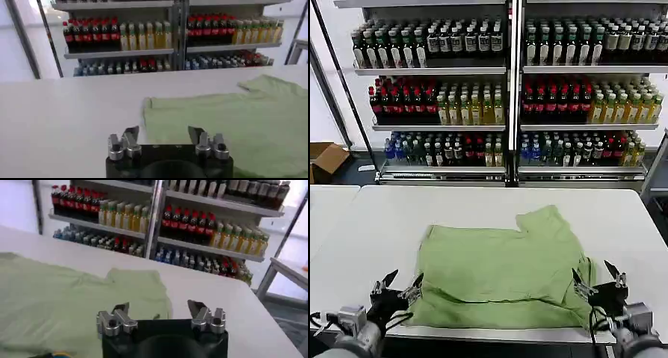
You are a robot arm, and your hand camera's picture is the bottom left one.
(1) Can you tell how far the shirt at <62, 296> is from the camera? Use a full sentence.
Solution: From where the picture was taken, the shirt at <62, 296> is about 0.38 m away.
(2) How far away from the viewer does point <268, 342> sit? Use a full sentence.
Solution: The image puts point <268, 342> at a depth of 0.37 m.
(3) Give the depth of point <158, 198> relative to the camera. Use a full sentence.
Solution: The distance from the camera to point <158, 198> is 1.15 m.
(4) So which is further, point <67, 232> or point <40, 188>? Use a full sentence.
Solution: Of point <67, 232> and point <40, 188>, the one with the larger depth is point <40, 188>.
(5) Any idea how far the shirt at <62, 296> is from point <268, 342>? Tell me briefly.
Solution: Straight-line distance, the shirt at <62, 296> to point <268, 342>: 0.50 m.
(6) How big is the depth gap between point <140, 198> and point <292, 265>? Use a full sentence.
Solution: Point <140, 198> sits deeper in the scene than point <292, 265>, by 0.48 m.
